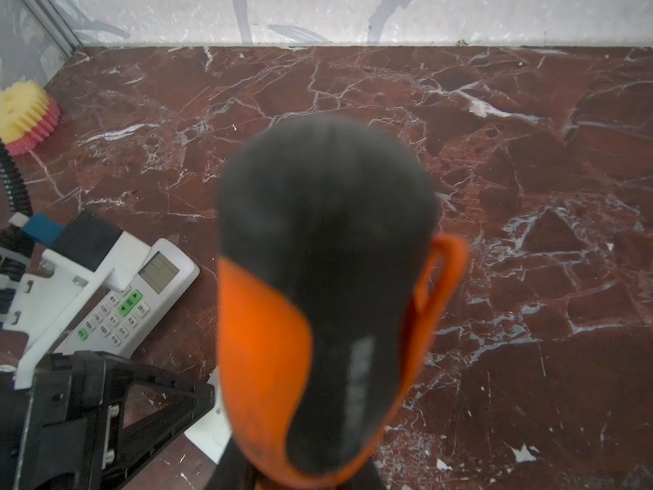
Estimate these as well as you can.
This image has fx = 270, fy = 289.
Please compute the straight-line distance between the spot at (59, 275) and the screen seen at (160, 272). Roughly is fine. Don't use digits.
Four inches

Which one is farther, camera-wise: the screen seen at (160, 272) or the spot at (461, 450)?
The screen seen at (160, 272)

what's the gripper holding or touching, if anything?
It looks to be holding a black and orange handle, though the contact point is mostly hidden.

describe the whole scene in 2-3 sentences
A blurry black and orange handle fills the middle of the view, above a dark reddish-brown marbled surface with white veins. On the left are a light-coloured remote with a small screen, black and white mechanical parts, a ribbed black hose and a yellow and pink scalloped object. A pale patterned wall runs along the top, and there are a few white flakes on the surface near the bottom.

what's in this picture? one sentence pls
A close-up, blurry black and orange handle in front of the camera, with a reddish-brown marbled surface, a remote control and some black and white hardware behind it.

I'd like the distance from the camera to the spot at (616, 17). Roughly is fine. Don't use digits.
Fourteen inches

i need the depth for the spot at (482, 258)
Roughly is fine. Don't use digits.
Ten inches

